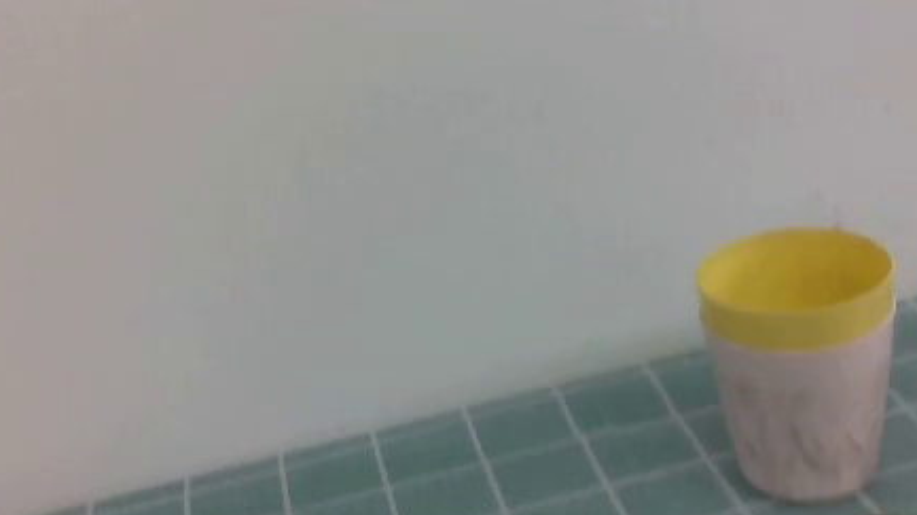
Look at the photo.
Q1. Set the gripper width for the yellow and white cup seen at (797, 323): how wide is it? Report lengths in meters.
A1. 0.070 metres

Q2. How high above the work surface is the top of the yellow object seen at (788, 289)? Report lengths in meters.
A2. 0.107 metres

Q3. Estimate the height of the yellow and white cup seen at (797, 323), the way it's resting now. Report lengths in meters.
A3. 0.105 metres

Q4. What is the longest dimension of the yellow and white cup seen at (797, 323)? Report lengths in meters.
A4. 0.119 metres

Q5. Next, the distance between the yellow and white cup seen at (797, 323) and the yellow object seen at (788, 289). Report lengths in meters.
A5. 0.065 metres

